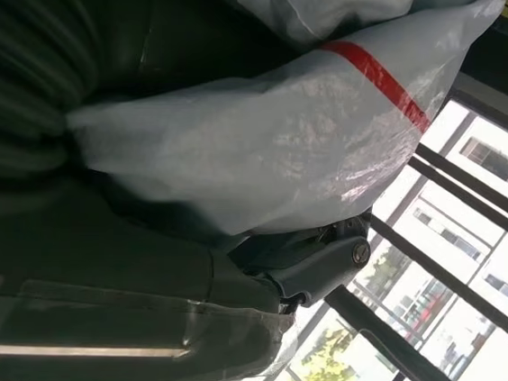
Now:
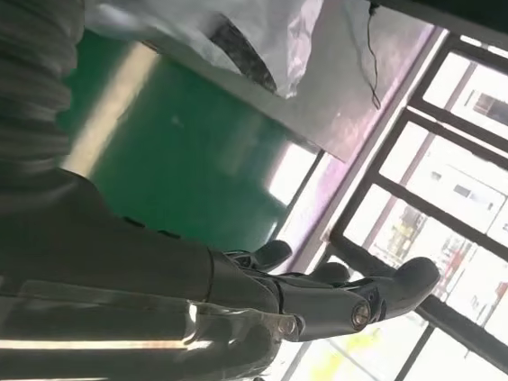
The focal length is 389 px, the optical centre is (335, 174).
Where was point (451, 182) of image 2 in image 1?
[439, 226]
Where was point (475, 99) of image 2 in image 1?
[471, 148]
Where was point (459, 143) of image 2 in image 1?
[450, 190]
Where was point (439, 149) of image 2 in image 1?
[430, 193]
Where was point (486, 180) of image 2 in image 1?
[474, 229]
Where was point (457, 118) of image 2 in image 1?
[450, 164]
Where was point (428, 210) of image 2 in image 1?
[411, 253]
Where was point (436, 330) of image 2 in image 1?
[406, 379]
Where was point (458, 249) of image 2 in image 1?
[439, 294]
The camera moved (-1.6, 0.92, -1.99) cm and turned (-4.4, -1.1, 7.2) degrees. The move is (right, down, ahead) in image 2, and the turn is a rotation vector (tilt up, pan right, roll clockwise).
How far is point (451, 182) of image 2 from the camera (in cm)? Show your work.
Match in image 1: (439, 226)
Lens distortion: small
With the camera's turn undone = (439, 226) rotated by (4.4, 1.1, -7.2) degrees = (450, 182)
Shift in x = 450 - 451 = -1 px, too small to triangulate
Estimated depth: about 235.6 cm
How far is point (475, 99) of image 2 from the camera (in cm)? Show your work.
Match in image 1: (471, 148)
Lens distortion: small
With the camera's turn undone = (471, 148) rotated by (4.4, 1.1, -7.2) degrees = (475, 100)
Shift in y = 100 - 99 = 1 px, too small to triangulate
Estimated depth: about 243.9 cm
